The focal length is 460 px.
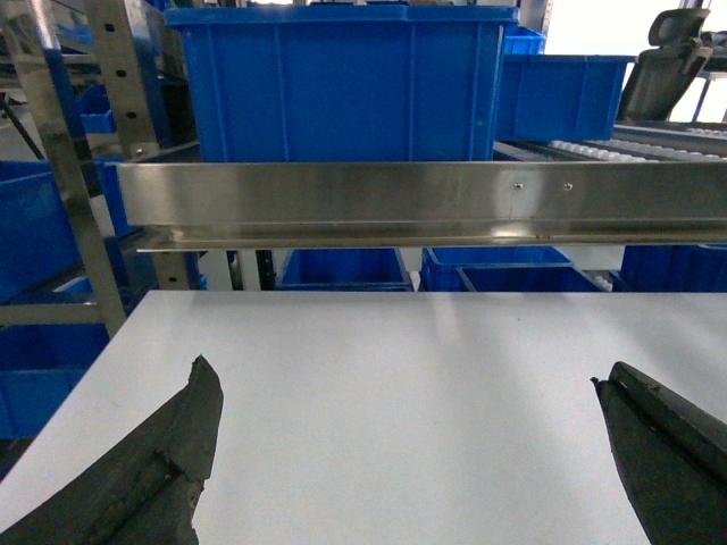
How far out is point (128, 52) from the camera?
55.1cm

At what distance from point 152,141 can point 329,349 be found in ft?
1.205

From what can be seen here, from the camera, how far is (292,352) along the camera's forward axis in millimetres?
510

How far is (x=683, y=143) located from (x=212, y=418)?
43.72 inches

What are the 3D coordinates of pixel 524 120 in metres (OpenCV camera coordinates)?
(0.313, -0.343, 0.973)

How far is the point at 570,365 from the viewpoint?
496 mm

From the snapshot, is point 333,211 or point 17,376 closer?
point 333,211

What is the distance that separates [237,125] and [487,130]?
0.889 ft

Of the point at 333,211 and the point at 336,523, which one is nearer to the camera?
the point at 336,523

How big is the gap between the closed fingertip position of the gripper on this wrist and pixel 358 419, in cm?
34.2

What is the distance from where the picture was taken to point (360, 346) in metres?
0.518

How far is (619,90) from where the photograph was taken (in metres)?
0.956

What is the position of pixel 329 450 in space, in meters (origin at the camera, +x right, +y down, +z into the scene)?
(-0.039, 0.143, 0.394)

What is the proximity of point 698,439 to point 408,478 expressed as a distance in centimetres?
32.2

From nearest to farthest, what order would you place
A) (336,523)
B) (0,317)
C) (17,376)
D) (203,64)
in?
(336,523) < (203,64) < (0,317) < (17,376)

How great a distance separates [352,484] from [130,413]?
0.739ft

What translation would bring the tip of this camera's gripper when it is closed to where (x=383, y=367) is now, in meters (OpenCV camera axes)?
(-0.001, 0.067, 0.389)

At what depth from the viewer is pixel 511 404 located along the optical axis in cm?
44.2

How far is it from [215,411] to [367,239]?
44.7 centimetres

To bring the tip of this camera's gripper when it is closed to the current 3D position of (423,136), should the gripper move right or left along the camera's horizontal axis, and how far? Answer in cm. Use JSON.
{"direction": "right", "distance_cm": 4.3}

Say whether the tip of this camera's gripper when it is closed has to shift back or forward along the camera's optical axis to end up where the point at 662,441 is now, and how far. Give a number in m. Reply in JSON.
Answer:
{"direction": "back", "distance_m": 0.021}

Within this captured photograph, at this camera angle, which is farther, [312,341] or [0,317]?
[0,317]

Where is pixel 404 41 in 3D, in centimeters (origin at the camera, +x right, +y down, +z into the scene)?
(2.9, -24.2, 46.0)

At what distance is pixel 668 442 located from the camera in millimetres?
78

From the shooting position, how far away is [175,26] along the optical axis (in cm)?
45.2

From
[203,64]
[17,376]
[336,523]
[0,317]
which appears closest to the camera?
[336,523]

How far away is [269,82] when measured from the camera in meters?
0.475
